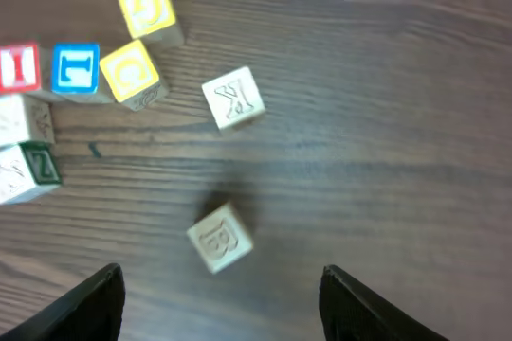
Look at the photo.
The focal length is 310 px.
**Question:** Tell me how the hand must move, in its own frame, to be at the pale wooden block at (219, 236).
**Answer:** left by 1 millimeter, down by 40 millimeters, forward by 77 millimeters

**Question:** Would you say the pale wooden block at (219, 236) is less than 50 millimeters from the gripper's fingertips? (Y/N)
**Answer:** N

